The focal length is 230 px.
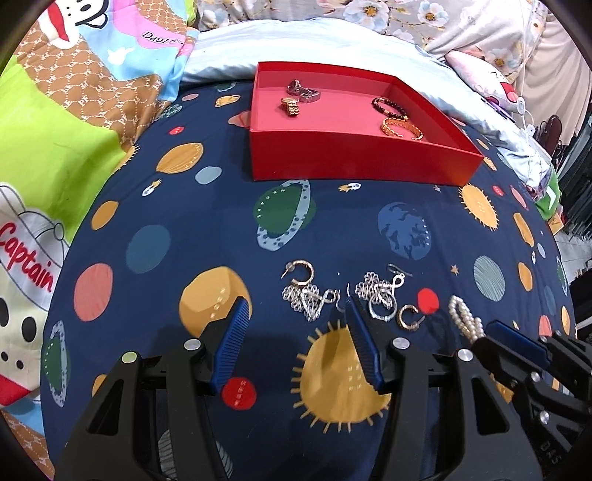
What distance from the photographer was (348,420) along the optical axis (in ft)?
0.319

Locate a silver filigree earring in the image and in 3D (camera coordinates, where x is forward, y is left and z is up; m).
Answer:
[377,296], at (0.140, -0.053, -0.037)

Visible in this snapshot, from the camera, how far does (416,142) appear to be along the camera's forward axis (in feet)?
0.520

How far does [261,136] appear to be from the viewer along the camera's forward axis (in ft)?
0.482

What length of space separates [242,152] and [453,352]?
24.9 cm

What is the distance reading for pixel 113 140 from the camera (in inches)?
7.39

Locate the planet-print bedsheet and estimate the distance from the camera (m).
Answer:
[207,222], 0.160 m

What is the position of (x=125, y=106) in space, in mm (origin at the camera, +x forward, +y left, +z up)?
(202, 230, 182)

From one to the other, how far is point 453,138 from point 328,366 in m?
0.283

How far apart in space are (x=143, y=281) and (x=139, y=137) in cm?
22.1

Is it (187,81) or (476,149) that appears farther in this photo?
(187,81)

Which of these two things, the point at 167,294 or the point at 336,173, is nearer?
the point at 167,294

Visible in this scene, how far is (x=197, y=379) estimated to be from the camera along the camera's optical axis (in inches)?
2.40

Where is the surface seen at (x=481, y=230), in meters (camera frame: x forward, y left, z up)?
(0.182, -0.197, 0.010)

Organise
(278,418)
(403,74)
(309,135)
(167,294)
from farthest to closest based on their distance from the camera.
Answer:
1. (403,74)
2. (309,135)
3. (167,294)
4. (278,418)

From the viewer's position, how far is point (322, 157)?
170 millimetres

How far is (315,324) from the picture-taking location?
12.8 cm

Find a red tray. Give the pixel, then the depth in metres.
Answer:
(355, 163), 0.178 metres

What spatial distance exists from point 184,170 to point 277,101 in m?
0.172

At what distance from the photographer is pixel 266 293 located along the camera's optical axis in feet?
0.447
